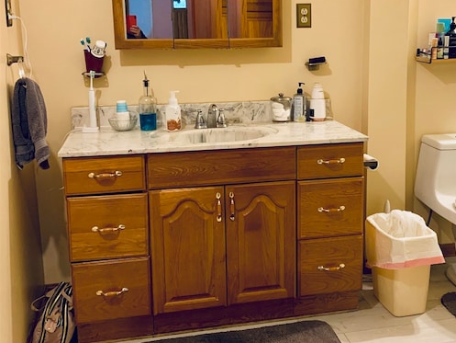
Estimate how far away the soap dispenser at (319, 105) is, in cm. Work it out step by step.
Endpoints: (316, 83), (319, 121)
Actual size ~ 18.9 cm
Size in the image = sqrt((319 - 316)**2 + (121 - 83)**2) = 38 px
Focal length ~ 610 px
Distance = focal length * actual size / size in the image = 610 * 18.9 / 38 = 303.4 cm
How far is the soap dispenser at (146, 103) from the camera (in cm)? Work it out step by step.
Endpoints: (145, 75), (145, 131)
Actual size ~ 26.6 cm
Size in the image = 131 - 75 = 56 px
Distance = focal length * actual size / size in the image = 610 * 26.6 / 56 = 289.8 cm
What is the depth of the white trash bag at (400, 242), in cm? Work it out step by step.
Endpoints: (365, 248), (441, 248)
Actual size ~ 35.0 cm
Size in the image = 441 - 365 = 76 px
Distance = focal length * actual size / size in the image = 610 * 35.0 / 76 = 280.9 cm
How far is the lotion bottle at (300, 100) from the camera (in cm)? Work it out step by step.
Endpoints: (299, 82), (299, 122)
Actual size ~ 20.0 cm
Size in the image = 122 - 82 = 40 px
Distance = focal length * actual size / size in the image = 610 * 20.0 / 40 = 305.0 cm
